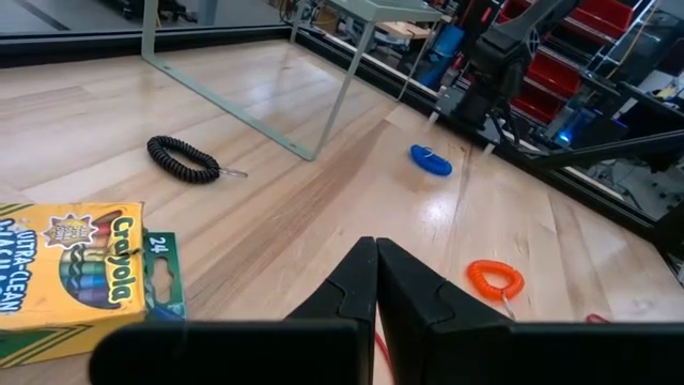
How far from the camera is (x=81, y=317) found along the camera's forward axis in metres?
0.142

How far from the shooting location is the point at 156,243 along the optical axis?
8.19 inches

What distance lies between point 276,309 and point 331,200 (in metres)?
0.127

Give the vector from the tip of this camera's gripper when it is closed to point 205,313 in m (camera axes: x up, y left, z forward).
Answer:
(-0.046, 0.086, 0.079)

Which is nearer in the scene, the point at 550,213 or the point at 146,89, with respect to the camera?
the point at 146,89

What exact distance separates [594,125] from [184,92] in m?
3.793

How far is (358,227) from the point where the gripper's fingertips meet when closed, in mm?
188

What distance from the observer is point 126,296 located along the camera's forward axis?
0.155m

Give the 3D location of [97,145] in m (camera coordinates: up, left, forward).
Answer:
(0.037, 0.182, 0.253)

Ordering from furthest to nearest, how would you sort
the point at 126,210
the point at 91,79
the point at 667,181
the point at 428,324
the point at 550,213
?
the point at 667,181 → the point at 550,213 → the point at 91,79 → the point at 126,210 → the point at 428,324

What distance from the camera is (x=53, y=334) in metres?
0.139

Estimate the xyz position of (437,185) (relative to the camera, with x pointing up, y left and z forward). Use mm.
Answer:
(12, -112, 417)

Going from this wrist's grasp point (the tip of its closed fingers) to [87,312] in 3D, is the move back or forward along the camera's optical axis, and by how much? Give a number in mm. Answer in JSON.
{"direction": "forward", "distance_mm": 35}

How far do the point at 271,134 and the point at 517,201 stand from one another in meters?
0.342

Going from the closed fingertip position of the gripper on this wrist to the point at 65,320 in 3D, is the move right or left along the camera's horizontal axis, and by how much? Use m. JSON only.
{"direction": "left", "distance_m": 0.124}

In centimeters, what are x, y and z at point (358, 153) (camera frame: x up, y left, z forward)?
(4.9, -1.6, 40.1)

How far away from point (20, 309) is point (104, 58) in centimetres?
30.3

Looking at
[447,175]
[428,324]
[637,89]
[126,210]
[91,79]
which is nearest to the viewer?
[428,324]

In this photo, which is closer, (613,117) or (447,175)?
(447,175)

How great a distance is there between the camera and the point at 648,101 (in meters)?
2.965

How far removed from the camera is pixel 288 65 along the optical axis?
1.744ft

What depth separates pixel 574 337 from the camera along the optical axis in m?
0.035

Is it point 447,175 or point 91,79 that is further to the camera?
point 447,175

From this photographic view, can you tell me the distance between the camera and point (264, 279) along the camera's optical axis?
0.220 metres

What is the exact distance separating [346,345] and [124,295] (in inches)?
6.25

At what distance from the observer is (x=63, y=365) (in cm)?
14.7
